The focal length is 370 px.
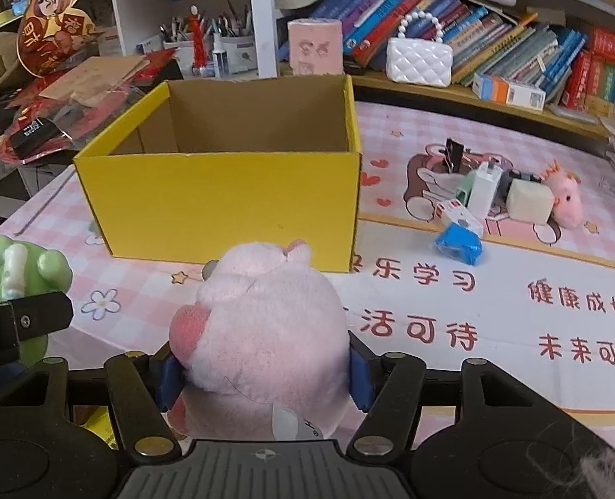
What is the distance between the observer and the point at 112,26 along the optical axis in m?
0.766

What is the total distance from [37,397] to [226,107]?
449mm

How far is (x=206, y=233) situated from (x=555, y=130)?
2.323 feet

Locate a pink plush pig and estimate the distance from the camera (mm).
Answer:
[264,341], 105 mm

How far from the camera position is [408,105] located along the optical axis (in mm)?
718

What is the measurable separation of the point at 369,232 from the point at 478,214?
0.141 metres

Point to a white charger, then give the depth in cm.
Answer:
(483, 190), 38.3 cm

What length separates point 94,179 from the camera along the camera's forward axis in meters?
0.284

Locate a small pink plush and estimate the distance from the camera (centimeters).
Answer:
(566, 201), 37.5 centimeters

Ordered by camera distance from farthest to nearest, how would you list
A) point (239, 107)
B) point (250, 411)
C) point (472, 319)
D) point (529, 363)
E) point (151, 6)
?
point (151, 6) > point (239, 107) > point (472, 319) > point (529, 363) > point (250, 411)

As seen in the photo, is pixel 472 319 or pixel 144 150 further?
pixel 144 150

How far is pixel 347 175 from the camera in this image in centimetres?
26.9

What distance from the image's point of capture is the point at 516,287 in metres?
0.323

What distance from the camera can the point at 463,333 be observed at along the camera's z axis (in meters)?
0.286

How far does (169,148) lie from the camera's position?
0.465 m

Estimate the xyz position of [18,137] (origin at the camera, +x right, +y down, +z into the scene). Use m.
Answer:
(-0.546, -0.219, 0.534)

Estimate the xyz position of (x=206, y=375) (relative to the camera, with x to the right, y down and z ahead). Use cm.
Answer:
(-2.9, 3.7, 10.1)

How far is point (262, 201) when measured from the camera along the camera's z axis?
29.3 centimetres

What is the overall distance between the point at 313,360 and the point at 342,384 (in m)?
0.016

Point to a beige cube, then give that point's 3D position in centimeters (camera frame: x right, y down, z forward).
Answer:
(528, 201), at (26.2, -5.5, 38.1)
